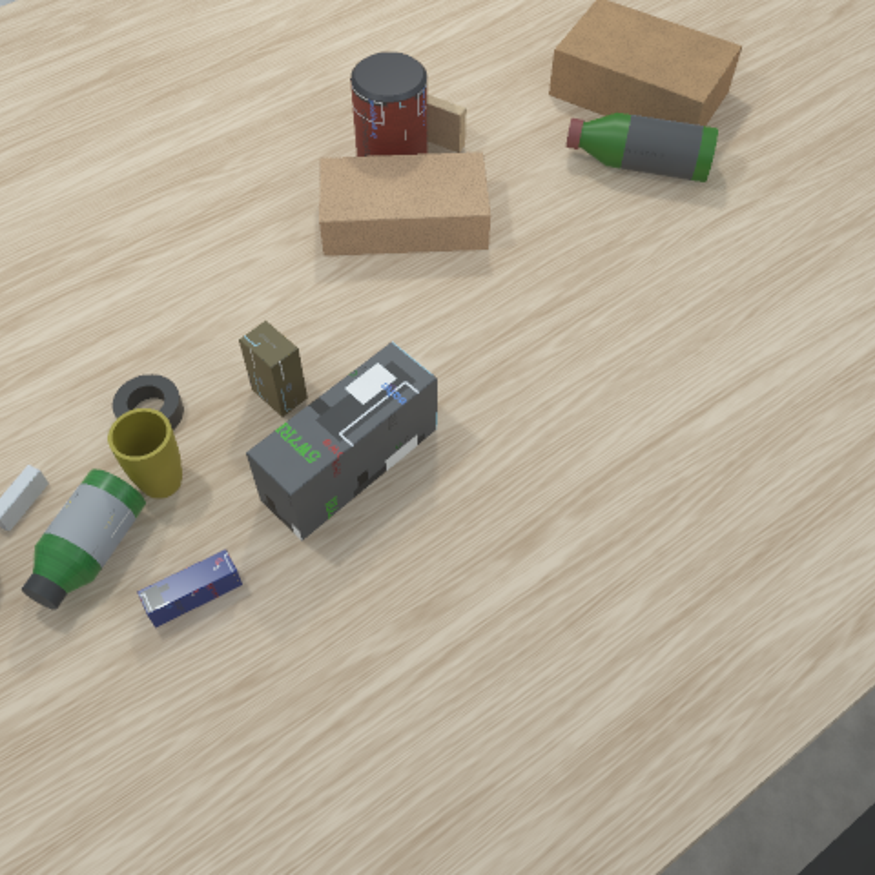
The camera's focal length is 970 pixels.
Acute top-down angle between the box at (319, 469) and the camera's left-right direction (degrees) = 45
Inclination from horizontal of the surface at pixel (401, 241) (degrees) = 90
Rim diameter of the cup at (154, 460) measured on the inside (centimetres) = 4.2
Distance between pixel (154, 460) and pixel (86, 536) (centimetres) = 7.5
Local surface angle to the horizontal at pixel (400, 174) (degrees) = 0
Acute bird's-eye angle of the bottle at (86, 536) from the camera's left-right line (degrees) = 66
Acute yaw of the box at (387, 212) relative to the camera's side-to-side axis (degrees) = 3
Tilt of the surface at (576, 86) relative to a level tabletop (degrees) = 90
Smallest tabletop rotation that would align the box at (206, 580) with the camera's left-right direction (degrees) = 30
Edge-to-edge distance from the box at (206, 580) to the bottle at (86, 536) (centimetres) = 3.9
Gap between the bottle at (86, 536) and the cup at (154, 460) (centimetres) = 0.7
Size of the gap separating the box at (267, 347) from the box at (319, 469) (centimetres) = 5.1
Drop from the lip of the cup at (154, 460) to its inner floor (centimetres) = 6.8
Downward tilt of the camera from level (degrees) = 57
